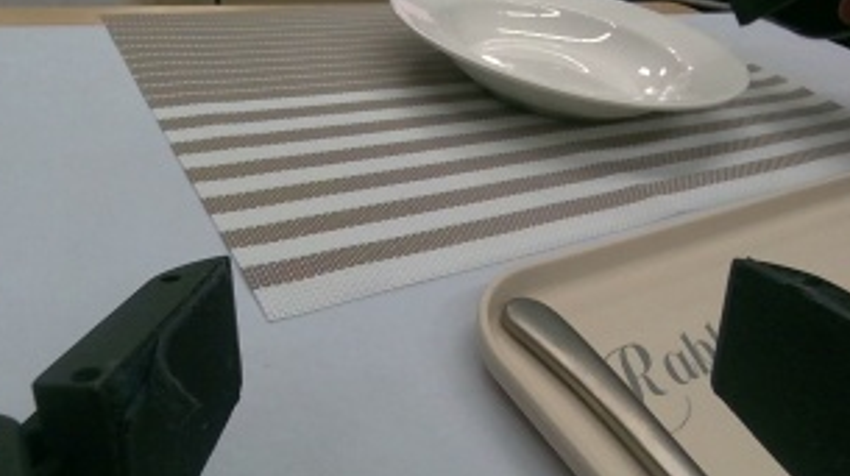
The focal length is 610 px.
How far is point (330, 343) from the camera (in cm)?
18.4
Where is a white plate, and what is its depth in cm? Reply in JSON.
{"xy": [569, 51], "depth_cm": 41.3}
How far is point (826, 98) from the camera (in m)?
0.456
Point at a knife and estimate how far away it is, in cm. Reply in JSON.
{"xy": [539, 329], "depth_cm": 18.9}
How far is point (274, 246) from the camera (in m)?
0.215
